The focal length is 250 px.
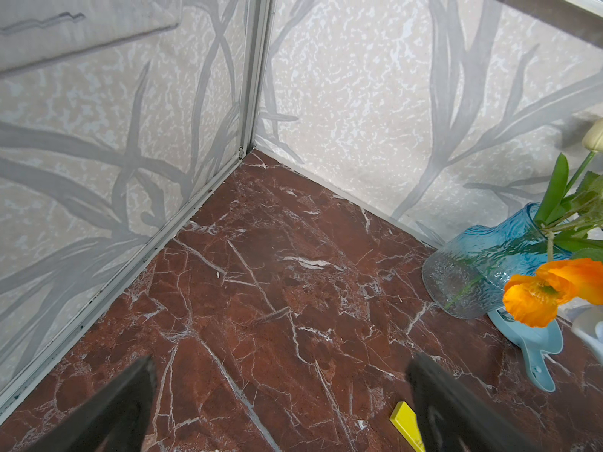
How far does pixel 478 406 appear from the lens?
71 mm

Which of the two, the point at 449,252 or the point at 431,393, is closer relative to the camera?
the point at 431,393

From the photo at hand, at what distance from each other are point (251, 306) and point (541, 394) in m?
0.503

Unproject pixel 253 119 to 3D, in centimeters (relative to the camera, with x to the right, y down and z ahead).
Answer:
(-11.0, -22.3, 55.9)

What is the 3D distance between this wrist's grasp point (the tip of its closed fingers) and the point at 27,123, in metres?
0.281

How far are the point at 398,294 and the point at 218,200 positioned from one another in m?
0.374

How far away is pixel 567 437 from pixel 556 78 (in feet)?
1.651

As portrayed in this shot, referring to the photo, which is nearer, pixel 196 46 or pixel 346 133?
pixel 196 46

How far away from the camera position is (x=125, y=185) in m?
0.331

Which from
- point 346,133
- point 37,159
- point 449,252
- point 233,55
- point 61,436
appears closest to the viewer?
point 61,436

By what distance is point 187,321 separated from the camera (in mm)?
345

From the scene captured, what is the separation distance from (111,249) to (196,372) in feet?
0.697

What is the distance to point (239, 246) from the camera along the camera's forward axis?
43.3 centimetres

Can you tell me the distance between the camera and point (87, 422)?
0.061 metres

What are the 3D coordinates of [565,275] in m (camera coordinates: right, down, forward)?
(0.206, 0.036, 0.216)

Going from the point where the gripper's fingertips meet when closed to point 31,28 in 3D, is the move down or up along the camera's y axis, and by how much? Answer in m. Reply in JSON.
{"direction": "up", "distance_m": 0.190}

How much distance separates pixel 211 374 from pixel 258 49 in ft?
1.615

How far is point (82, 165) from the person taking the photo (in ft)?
0.855

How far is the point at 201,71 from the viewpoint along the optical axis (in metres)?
0.372

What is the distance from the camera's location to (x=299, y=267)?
1.467ft

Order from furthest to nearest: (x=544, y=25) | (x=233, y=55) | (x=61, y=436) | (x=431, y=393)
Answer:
(x=233, y=55) > (x=544, y=25) > (x=431, y=393) > (x=61, y=436)

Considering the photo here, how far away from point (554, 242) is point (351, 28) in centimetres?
39.9

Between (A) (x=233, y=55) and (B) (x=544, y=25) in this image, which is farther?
(A) (x=233, y=55)

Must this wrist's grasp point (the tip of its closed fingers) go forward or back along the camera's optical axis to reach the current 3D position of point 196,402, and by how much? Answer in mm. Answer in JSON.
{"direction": "forward", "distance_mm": 207}

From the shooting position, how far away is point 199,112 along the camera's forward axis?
0.414 meters

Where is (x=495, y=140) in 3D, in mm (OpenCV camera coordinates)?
(316, -132, 443)

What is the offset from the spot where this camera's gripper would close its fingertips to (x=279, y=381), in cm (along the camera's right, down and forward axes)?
(-2.4, 14.8, 24.8)
